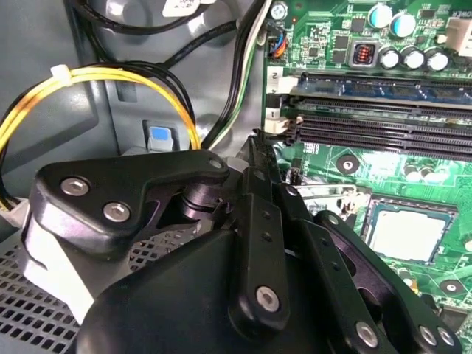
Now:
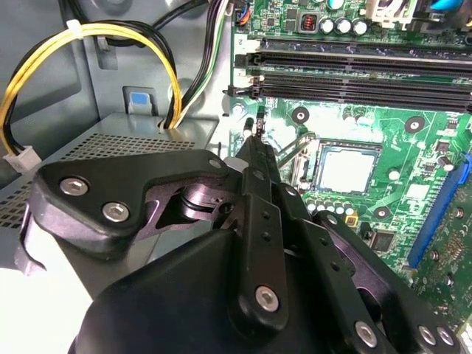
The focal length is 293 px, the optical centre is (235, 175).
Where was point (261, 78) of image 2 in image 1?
[299, 120]
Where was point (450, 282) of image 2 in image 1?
out of view
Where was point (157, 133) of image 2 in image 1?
hidden
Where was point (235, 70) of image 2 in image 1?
[267, 110]
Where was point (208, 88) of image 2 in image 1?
[236, 125]
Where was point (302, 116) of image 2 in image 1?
[349, 166]
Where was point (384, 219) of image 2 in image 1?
[454, 294]
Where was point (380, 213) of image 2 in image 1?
[449, 287]
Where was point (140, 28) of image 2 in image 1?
[143, 69]
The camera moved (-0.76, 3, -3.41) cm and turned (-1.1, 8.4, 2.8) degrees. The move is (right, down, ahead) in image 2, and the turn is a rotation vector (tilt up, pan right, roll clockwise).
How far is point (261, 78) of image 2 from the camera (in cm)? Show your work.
In image 1: (299, 120)
Lens distortion: small
Without the rotation = (299, 120) rotated by (1.1, -8.4, -2.8) degrees = (252, 113)
Disparity in y = 113 - 78 = 35 px
Pixels from centre = 113 - 175 = -62 px
Depth = (focal length * move down - pixels from centre * move ahead) / disparity = (293 * 3 - (-62) * (-3.41)) / 35 = (879 - 211.42) / 35 = 667.58 / 35 = 19.1 cm
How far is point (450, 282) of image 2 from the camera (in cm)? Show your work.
In image 1: out of view, so can't triangulate
Depth ≈ 19.6 cm
